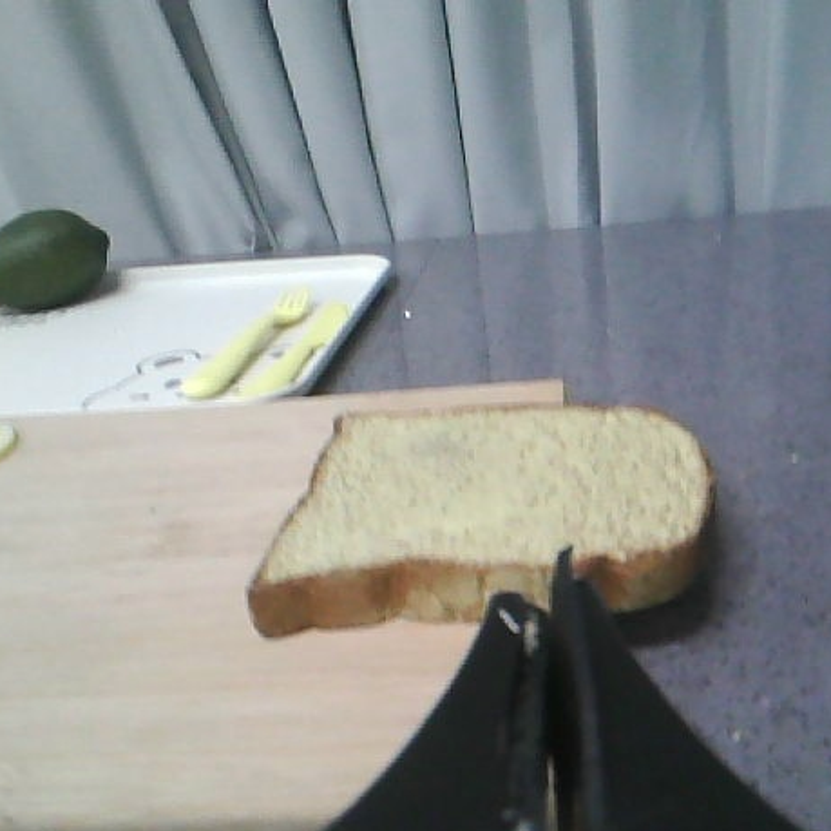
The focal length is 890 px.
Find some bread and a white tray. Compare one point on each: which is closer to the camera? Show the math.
Bread: at (435, 511), depth ~ 29.1 cm
White tray: at (118, 352), depth ~ 56.0 cm
Depths: 29.1 < 56.0
Answer: bread
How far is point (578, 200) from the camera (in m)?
0.756
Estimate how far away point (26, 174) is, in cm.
76.4
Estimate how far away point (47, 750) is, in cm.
23.4
